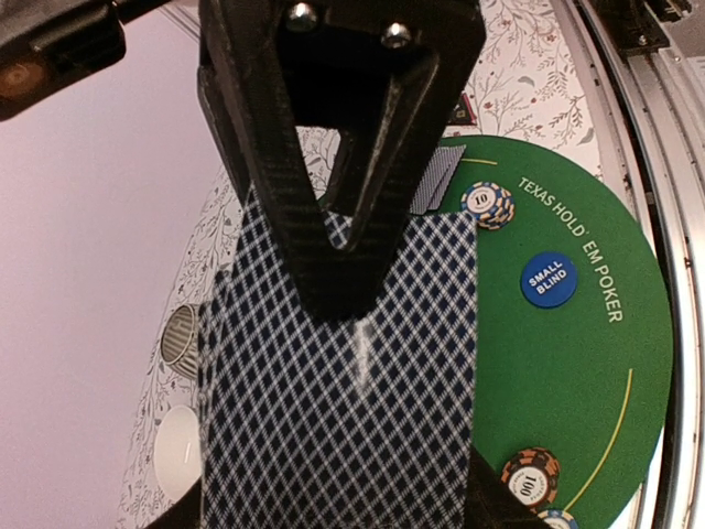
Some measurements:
Q: depth of the spot at (267, 107)
I need it in centimeters.
A: 6.6cm.
Q: Find out if the spot at (617, 272) is farther than 12cm from the camera
A: Yep.
Q: In the actual world, the spot at (267, 107) is how far from the spot at (289, 126) in centimeters?
A: 0.6cm.
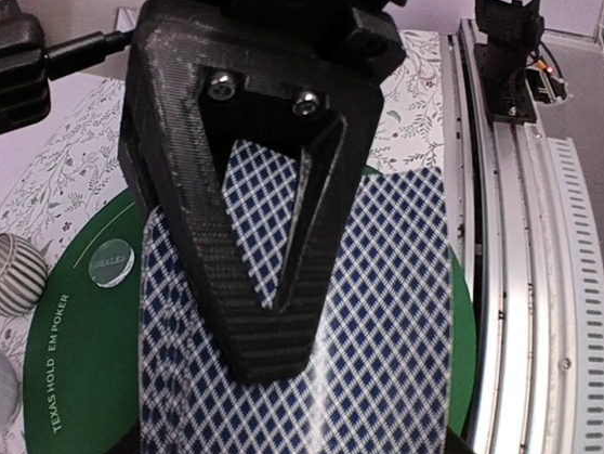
Q: depth of the spot at (87, 157)
I need it in centimeters.
A: 52.8cm.
Q: Find out if the spot at (114, 374) is farther than 70cm from the camera
A: Nope.
Q: In the actual world, the spot at (87, 157) is how far from the spot at (78, 296) in centimeters?
A: 26.9cm.
